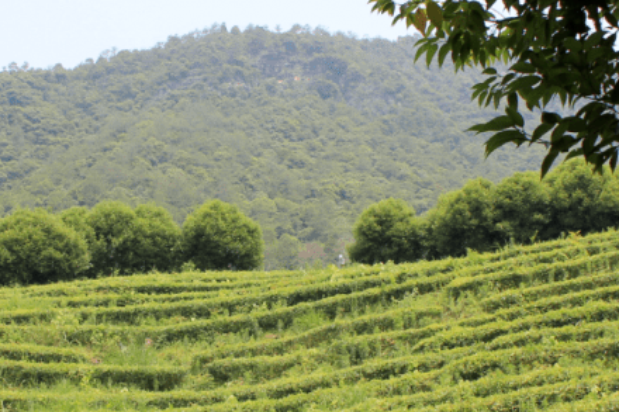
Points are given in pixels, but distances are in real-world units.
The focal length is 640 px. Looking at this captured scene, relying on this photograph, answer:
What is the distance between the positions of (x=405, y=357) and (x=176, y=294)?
27.0 feet

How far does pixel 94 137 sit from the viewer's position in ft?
243

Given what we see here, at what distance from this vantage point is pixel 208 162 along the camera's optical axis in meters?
72.6

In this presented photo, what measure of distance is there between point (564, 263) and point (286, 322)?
645cm

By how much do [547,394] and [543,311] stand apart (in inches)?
149

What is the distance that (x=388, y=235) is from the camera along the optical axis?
28204mm

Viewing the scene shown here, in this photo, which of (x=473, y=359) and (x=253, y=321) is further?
(x=253, y=321)

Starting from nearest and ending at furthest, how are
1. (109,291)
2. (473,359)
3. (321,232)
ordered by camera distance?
1. (473,359)
2. (109,291)
3. (321,232)

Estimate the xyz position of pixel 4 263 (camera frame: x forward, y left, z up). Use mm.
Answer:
(25273, 12785, -2405)

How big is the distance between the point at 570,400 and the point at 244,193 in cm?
6011

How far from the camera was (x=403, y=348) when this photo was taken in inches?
507

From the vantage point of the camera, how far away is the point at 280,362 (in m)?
12.8

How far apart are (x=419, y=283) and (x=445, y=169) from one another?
58.1 meters

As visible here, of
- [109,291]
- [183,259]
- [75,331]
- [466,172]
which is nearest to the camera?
[75,331]

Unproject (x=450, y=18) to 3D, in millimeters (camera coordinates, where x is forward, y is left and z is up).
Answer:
(2855, -581, 782)

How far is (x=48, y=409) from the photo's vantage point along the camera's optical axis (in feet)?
34.7

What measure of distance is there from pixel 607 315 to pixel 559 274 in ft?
8.36

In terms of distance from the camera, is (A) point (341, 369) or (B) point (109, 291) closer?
(A) point (341, 369)

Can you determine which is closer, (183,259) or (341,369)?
(341,369)

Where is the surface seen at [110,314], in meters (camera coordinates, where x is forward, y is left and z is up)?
(16.09, 5.25, -2.85)

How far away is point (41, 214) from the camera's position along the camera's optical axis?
86.8 feet

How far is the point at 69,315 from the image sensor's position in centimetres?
1556

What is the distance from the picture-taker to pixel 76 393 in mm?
11442
